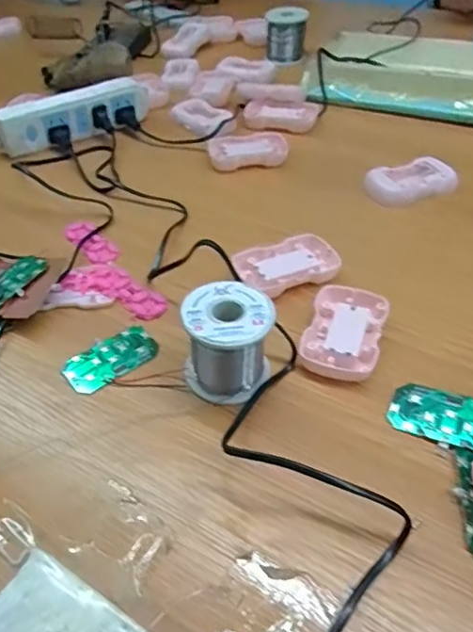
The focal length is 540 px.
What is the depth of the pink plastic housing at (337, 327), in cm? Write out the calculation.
Edges: (357, 288), (330, 378)
Physical span: about 7.3 cm
Span in pixels = sqrt((357 - 330)^2 + (378 - 288)^2) = 94 px
Distance from the camera = focal length * physical span / span in pixels = 540 * 7.3 / 94 = 41.9 cm
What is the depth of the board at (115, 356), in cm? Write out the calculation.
Edges: (68, 383), (151, 335)
Physical span: about 7.4 cm
Span in pixels = sqrt((151 - 68)^2 + (383 - 335)^2) = 96 px
Distance from the camera = focal length * physical span / span in pixels = 540 * 7.4 / 96 = 41.6 cm
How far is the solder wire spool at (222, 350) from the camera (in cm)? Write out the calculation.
Edges: (229, 280), (229, 405)
Physical span: about 8.9 cm
Span in pixels = 405 - 280 = 125 px
Distance from the camera = focal length * physical span / span in pixels = 540 * 8.9 / 125 = 38.4 cm
